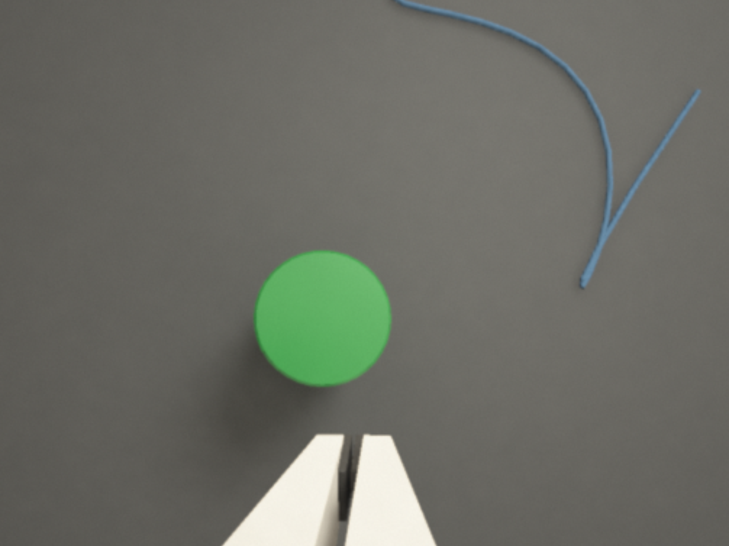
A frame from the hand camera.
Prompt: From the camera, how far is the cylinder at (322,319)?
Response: about 19.8cm

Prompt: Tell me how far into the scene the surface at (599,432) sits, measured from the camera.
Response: about 28.6cm

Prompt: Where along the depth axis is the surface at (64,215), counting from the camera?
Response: about 26.8cm

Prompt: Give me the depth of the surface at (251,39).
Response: about 29.3cm

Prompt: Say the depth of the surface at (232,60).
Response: about 29.0cm

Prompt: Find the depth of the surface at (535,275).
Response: about 29.4cm

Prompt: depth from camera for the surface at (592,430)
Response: about 28.6cm

